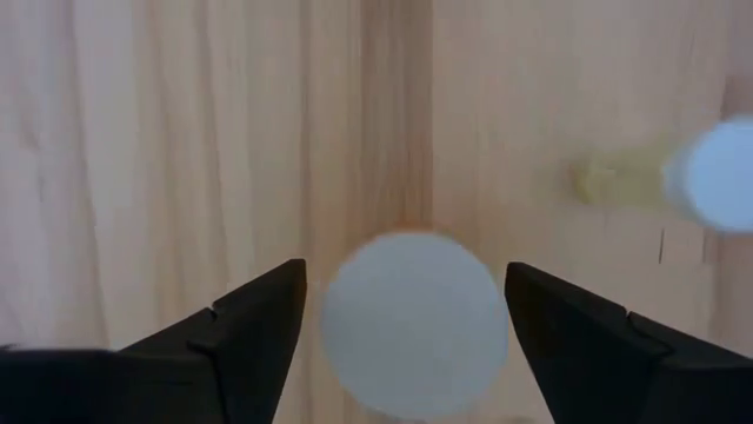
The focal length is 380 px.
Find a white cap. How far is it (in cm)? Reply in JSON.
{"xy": [710, 169], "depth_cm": 8.2}
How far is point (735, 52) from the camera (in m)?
0.138
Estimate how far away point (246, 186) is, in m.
0.149
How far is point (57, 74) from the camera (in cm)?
14.8
